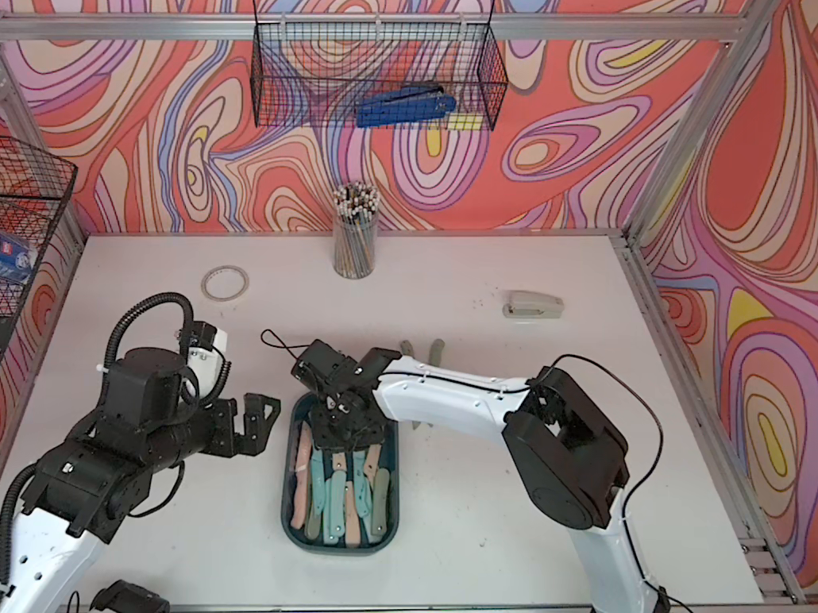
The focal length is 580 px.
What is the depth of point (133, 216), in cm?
123.4
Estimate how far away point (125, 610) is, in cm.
64.7
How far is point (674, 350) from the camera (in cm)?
108.1
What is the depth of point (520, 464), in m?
0.532
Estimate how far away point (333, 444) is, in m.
0.827
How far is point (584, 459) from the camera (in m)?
0.541
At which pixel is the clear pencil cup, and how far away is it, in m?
(356, 206), 1.023 m
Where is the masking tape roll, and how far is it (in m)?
(247, 283), 1.147 m
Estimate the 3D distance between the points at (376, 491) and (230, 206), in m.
0.650
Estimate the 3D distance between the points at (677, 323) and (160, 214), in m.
1.064
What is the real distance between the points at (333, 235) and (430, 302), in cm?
22.4
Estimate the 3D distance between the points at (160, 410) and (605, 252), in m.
1.015
